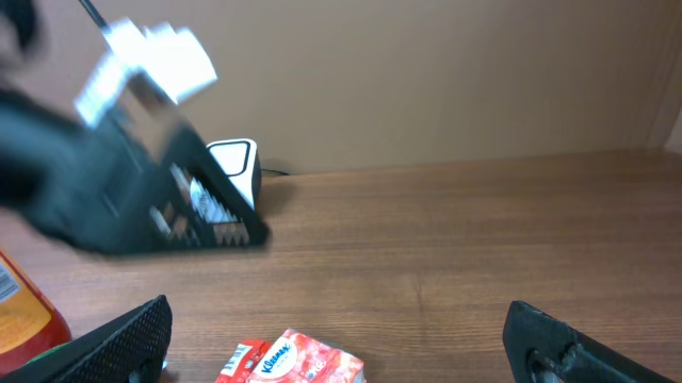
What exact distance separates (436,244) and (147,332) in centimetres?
37.1

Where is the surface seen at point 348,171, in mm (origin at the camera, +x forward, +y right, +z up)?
(625, 20, 33)

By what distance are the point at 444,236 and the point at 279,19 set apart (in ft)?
1.305

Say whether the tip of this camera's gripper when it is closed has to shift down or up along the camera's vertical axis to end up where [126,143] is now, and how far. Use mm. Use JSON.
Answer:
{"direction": "up", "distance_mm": 55}

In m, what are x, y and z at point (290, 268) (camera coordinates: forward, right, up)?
(0.399, -0.055, -0.091)

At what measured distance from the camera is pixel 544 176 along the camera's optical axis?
21.39 inches

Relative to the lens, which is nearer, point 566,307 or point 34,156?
point 34,156

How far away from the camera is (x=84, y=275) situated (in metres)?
0.425

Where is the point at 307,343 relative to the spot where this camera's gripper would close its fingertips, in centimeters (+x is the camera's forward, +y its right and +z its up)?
(17.8, -2.4, -8.6)

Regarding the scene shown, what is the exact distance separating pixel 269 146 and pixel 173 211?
476mm

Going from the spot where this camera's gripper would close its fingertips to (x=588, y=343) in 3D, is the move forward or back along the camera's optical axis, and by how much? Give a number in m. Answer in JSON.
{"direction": "back", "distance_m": 0.026}

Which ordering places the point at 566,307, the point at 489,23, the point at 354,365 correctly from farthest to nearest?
the point at 489,23
the point at 566,307
the point at 354,365

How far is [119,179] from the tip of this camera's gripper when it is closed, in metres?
0.106

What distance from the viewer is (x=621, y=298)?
1.039ft

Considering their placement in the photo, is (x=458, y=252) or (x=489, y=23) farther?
(x=489, y=23)

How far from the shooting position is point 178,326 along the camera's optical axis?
0.336m

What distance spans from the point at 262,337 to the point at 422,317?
148 mm

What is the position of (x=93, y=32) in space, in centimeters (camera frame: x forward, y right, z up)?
(53.5, -38.2, 24.7)

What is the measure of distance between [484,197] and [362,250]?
21.2 cm

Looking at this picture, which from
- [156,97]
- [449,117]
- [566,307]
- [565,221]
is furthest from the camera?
[449,117]

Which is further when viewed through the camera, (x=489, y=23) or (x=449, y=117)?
(x=449, y=117)

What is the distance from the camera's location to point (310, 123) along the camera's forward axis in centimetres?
59.7

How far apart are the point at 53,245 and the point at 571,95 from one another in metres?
0.833

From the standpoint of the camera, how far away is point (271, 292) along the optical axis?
14.45 inches

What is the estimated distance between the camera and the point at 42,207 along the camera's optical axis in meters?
0.137

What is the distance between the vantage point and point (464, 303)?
32.8 cm

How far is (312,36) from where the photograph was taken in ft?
1.748
